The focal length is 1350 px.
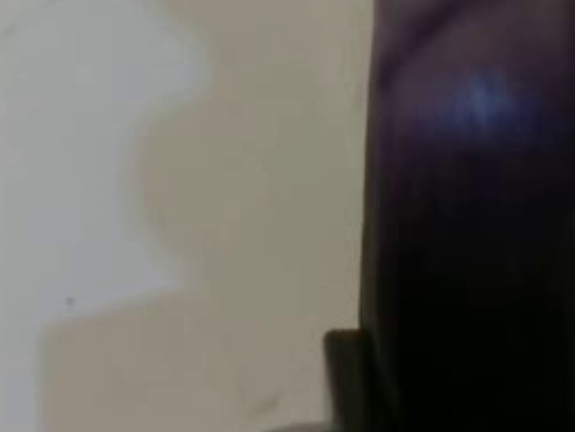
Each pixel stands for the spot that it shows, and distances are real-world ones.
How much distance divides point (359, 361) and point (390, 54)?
1.54 inches

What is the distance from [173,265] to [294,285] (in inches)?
0.91

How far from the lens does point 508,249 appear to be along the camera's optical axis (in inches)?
6.10

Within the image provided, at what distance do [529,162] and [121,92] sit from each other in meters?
0.115

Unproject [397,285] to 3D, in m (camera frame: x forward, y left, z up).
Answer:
(0.160, -0.013, -0.008)

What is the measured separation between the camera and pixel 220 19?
0.248 meters

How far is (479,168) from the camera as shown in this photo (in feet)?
0.508

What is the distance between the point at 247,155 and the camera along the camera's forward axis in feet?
0.811

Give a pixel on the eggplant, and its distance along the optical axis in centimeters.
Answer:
(482, 195), 15.5 centimeters

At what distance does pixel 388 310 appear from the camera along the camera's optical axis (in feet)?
0.531

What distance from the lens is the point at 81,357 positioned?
0.254 m

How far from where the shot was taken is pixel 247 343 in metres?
0.247

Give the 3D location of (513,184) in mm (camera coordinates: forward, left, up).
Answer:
(155, -25, 4)

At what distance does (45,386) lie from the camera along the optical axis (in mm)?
255

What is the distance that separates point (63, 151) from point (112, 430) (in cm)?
5.3
